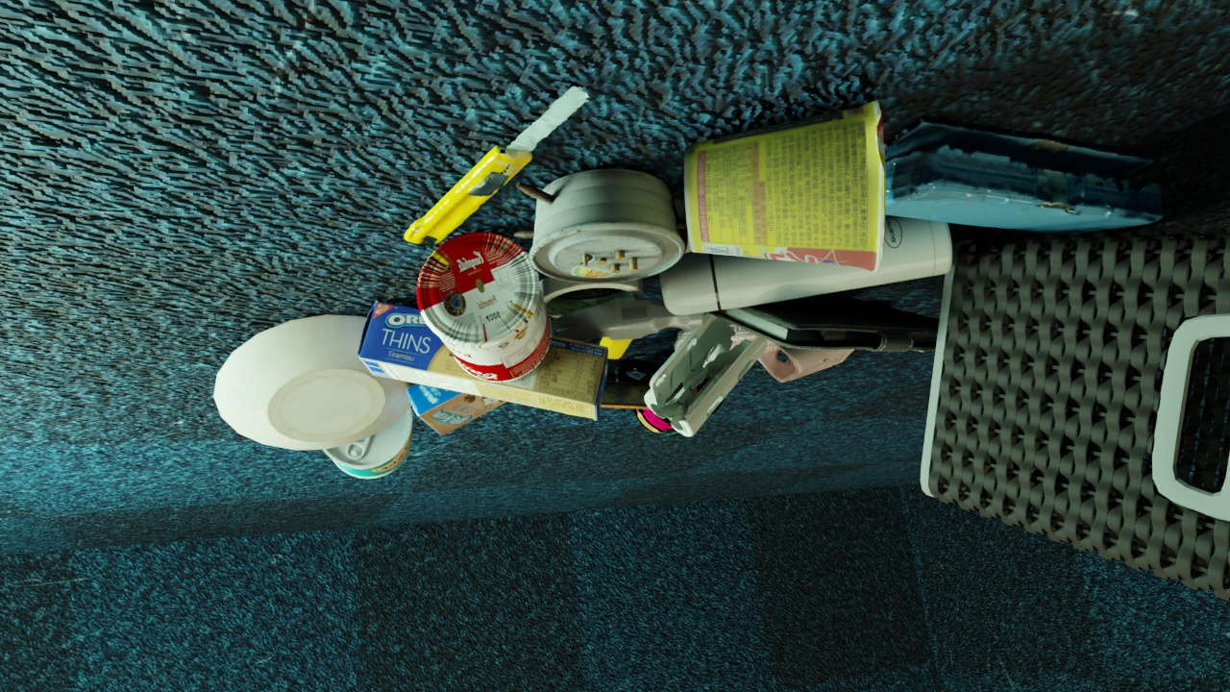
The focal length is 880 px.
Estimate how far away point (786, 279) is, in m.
0.680
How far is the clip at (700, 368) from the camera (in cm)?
87.0
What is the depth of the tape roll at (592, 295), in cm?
76.7
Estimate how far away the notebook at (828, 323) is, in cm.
78.5
